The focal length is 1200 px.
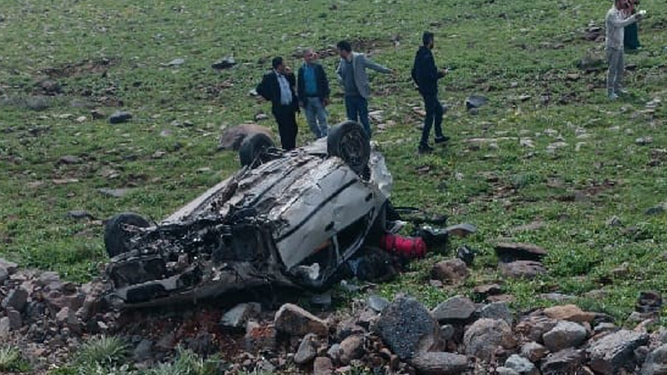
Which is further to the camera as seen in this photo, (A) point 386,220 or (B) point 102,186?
(B) point 102,186

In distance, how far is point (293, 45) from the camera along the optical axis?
26514 mm

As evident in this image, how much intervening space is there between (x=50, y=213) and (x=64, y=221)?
1.84ft

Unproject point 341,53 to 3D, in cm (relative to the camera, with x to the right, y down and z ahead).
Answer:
(12, -194, 1740)

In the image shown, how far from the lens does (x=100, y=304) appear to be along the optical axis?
11.6 m

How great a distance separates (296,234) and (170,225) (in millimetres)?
1204

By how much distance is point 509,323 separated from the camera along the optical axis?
9834 millimetres

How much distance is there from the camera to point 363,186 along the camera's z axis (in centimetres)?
1256

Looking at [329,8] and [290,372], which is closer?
[290,372]

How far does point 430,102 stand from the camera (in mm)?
17653

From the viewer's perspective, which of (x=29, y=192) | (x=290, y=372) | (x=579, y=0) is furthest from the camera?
(x=579, y=0)

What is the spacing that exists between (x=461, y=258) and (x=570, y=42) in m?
12.1

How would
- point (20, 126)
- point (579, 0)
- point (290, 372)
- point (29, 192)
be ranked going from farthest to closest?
point (579, 0)
point (20, 126)
point (29, 192)
point (290, 372)

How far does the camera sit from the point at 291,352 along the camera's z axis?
10.2 m

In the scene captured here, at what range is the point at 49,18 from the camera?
109ft

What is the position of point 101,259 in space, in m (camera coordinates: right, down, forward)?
(-2.60, 0.80, 13.45)

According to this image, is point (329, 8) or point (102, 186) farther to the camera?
point (329, 8)

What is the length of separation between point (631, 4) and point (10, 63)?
14.2 meters

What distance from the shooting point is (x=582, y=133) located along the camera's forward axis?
57.4 feet

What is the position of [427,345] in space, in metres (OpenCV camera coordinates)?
(0.75, 1.26, 9.57)

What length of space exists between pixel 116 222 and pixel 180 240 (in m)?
1.47

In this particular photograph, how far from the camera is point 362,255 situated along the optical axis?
12.5 m

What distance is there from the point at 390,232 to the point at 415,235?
33cm
